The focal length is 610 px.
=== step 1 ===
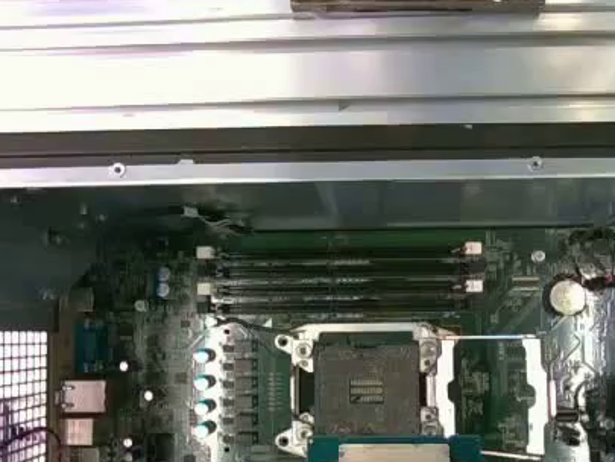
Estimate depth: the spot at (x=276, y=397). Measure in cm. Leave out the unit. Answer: 33.6
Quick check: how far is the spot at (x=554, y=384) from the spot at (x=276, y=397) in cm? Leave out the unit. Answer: 15.7
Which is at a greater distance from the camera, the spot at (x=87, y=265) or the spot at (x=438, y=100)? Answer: spot at (x=438, y=100)
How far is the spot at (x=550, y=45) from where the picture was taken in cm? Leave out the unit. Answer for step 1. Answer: 37.6
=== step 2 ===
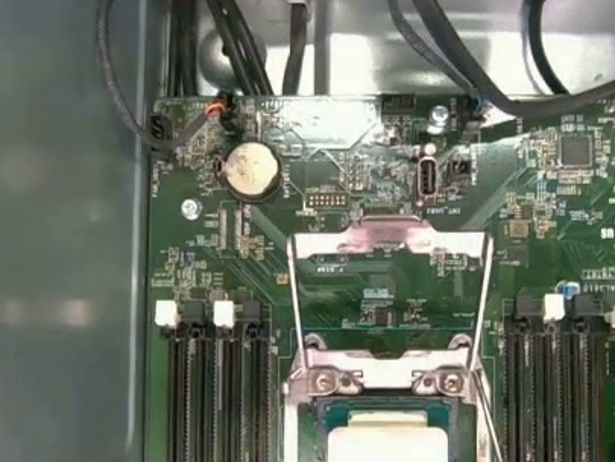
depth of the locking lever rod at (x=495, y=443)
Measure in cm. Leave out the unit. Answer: 20.7
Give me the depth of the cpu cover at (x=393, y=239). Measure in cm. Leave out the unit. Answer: 22.5
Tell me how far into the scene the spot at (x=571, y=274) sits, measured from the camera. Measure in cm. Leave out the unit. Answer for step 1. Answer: 32.8
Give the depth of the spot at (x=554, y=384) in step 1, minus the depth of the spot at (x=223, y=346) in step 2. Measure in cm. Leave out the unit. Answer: 10.1
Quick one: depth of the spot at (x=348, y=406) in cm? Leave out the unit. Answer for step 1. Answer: 32.7
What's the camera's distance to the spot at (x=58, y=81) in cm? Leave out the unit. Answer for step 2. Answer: 17.8
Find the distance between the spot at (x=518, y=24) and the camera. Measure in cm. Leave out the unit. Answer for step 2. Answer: 24.7
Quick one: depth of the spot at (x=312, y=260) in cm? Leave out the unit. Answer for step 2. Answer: 22.5
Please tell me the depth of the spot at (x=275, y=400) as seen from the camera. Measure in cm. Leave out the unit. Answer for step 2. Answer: 22.0
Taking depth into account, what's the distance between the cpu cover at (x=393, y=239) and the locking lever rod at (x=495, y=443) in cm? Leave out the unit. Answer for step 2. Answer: 8.3
